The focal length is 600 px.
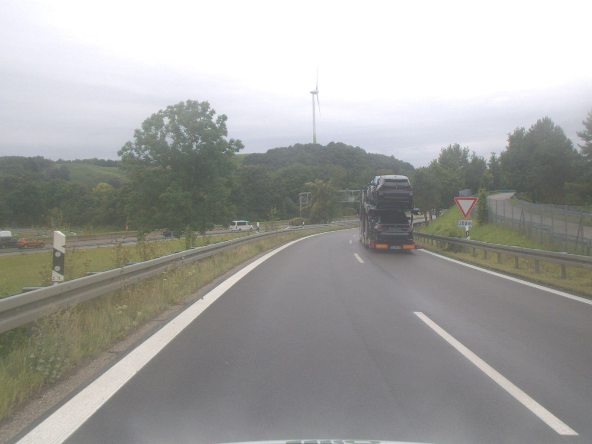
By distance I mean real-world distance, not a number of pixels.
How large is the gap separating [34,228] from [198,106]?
4691 cm

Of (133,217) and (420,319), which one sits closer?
(420,319)

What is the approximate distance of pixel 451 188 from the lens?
30291 millimetres

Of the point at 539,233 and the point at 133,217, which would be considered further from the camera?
the point at 133,217

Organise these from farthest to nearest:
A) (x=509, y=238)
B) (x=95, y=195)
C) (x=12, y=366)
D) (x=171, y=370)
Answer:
(x=509, y=238)
(x=95, y=195)
(x=171, y=370)
(x=12, y=366)

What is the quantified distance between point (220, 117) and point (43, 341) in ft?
155

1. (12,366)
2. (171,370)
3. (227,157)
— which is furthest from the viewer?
(227,157)

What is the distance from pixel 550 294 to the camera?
1355 cm

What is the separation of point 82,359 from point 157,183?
49.0 meters

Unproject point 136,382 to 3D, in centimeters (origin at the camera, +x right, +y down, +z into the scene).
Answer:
(-153, 147, 577)

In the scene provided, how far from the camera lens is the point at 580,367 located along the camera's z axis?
6580 mm

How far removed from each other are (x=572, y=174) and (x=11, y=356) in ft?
228

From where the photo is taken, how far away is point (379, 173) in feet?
91.4

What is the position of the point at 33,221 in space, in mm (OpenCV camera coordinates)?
(-3083, -1, 7052)

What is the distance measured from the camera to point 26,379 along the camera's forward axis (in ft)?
16.8

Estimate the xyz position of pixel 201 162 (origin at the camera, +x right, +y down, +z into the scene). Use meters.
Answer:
(-8.42, -5.04, 53.36)

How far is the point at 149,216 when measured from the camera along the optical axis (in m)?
57.0

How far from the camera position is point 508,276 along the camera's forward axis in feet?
58.8

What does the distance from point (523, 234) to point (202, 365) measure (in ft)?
103

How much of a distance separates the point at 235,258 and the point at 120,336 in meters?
12.9

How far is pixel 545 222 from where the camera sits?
2848 cm

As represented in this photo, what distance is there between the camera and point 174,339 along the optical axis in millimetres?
7635

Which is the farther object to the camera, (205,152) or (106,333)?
(205,152)
